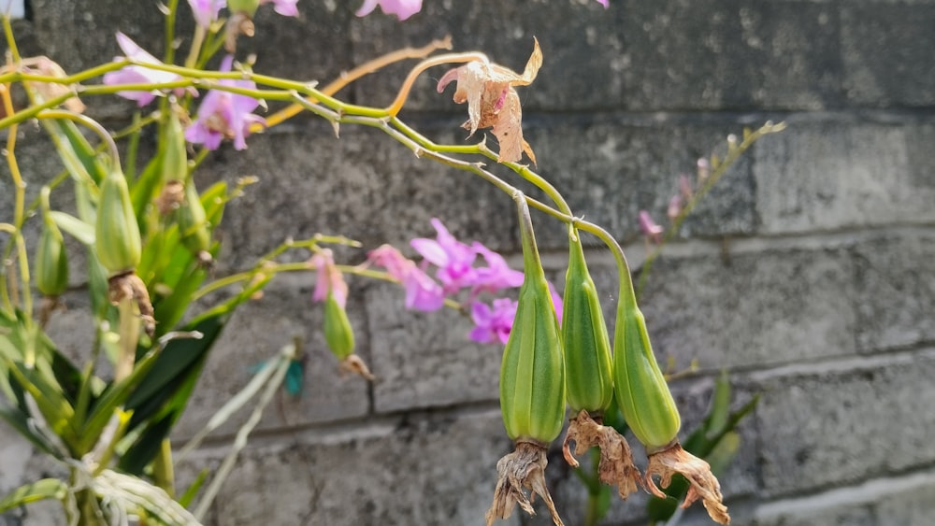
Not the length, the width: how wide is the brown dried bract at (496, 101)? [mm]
29 mm wide.
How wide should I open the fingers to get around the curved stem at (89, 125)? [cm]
Best guess: 0.3 cm.
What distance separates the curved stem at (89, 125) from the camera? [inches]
11.9 in.
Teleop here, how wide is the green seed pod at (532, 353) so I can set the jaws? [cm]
Probably around 1.6 cm.
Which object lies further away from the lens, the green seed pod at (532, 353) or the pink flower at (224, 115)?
The pink flower is the farther one.
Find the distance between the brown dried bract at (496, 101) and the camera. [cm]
30.0 cm.
